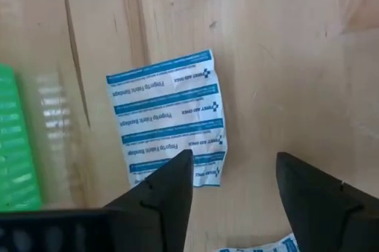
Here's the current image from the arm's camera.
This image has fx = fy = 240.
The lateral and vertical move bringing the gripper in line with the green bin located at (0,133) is 12.0cm to the left and 0.7cm up.
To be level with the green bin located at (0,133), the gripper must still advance 1.6cm.
